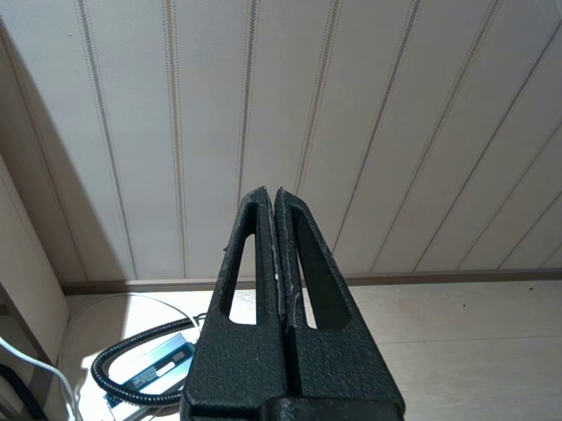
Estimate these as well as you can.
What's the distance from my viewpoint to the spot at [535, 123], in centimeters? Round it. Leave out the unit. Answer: 72
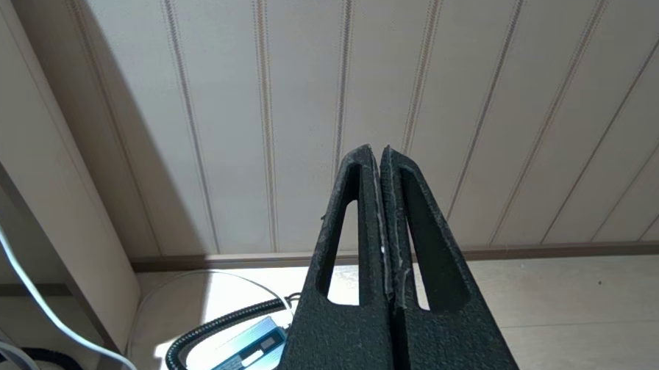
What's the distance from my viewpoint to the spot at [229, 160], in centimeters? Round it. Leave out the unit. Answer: 84
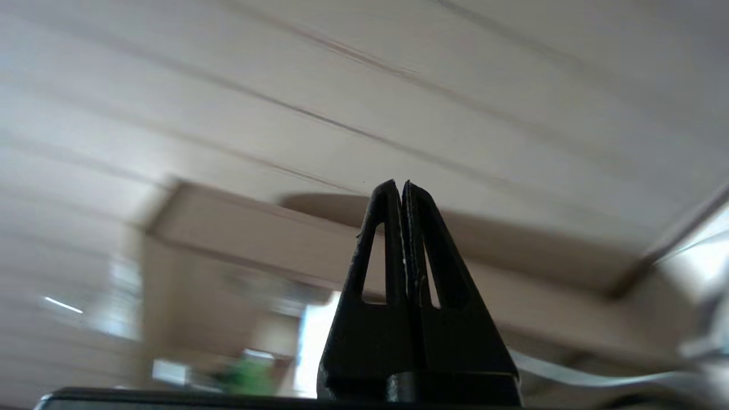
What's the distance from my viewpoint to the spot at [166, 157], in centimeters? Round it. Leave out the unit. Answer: 69
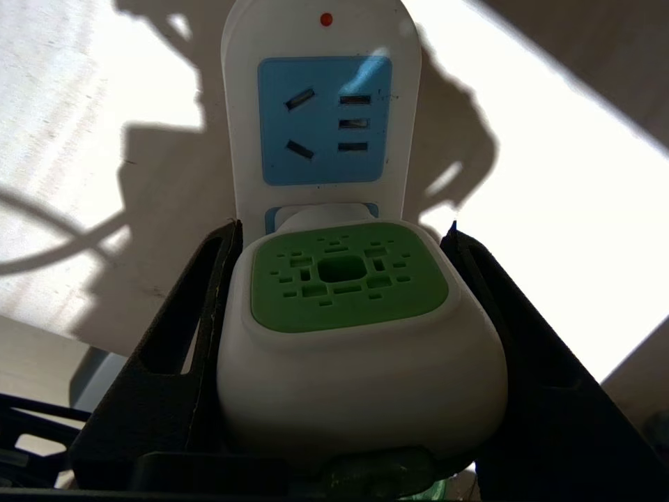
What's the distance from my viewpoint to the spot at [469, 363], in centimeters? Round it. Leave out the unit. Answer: 7
